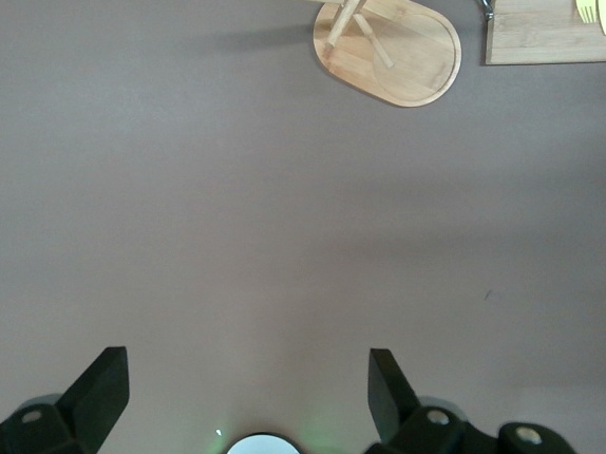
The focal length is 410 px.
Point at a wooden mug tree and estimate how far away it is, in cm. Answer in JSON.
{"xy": [400, 54], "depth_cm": 58.8}
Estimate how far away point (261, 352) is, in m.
0.696
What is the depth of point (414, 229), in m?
0.649
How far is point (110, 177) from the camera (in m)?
0.639
